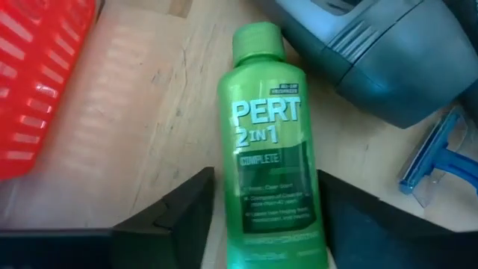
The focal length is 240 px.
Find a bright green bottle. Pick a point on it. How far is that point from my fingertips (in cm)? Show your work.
Where the fingertips would meet: pixel (263, 179), depth: about 11.0 cm
Bright green bottle: pixel (276, 241), depth: about 7.5 cm
Forward = object depth - fingertip depth = 7.5 - 11.0 = -3.5 cm
Right of the fingertips: about 0.1 cm
Down from the fingertips: about 1.3 cm
Total distance = sqrt(forward^2 + right^2 + down^2) = sqrt((-3.5)^2 + 0.1^2 + 1.3^2) = 3.7 cm
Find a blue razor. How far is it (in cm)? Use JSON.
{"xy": [435, 157], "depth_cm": 9.9}
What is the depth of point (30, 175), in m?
0.101
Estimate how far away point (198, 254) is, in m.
0.081
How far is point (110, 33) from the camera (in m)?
0.110
